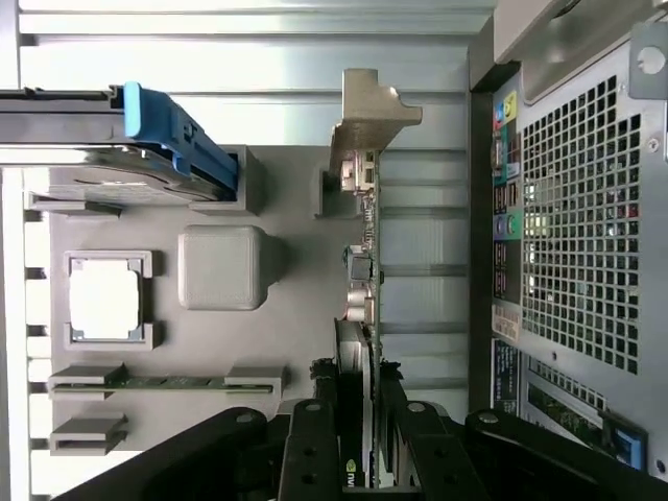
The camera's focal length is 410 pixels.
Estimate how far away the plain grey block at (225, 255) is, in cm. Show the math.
True span: about 2.9 cm
Opposite edges: (225, 225), (225, 310)
Apparent span = 310 - 225 = 85 px
Distance = focal length * true span / apparent span = 410 * 2.9 / 85 = 14.0 cm
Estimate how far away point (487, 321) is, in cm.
27.1
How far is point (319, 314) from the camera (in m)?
0.281
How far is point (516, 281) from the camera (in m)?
0.237
